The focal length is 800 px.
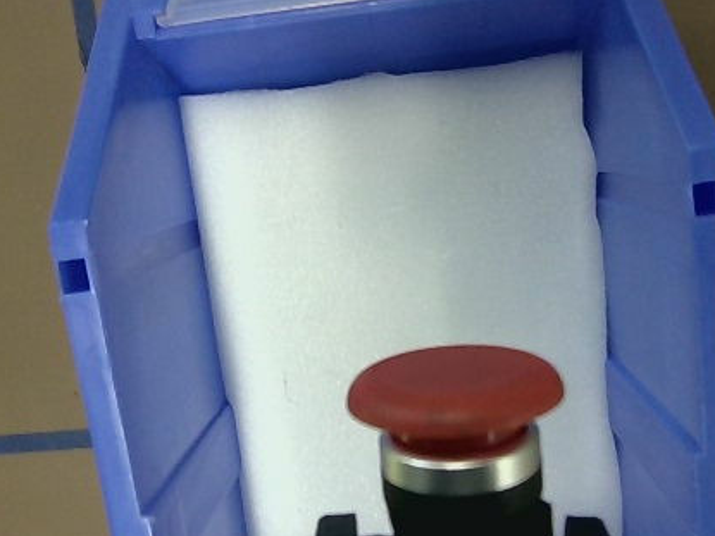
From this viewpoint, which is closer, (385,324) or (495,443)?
(495,443)

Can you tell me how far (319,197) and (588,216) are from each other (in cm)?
11.4

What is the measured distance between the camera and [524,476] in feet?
0.506

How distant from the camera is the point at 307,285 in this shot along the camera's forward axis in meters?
0.344

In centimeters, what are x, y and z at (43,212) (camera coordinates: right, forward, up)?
(-14.4, 37.7, 2.5)

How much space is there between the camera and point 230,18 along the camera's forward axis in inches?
11.56

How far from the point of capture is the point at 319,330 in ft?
1.137

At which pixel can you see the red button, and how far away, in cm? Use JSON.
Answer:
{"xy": [457, 428], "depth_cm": 15.2}

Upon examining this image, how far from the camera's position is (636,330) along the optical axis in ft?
0.992

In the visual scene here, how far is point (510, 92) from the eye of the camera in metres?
0.327

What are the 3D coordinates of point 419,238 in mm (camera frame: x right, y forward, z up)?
(27, 340, 13)

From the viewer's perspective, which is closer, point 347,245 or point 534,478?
point 534,478

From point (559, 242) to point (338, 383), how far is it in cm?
11.3

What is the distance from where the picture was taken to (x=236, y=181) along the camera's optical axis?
340mm

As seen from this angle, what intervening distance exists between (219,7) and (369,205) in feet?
0.322

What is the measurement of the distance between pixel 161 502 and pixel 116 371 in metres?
0.053

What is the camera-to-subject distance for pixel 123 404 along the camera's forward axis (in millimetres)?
264

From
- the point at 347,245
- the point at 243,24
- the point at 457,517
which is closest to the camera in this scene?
the point at 457,517
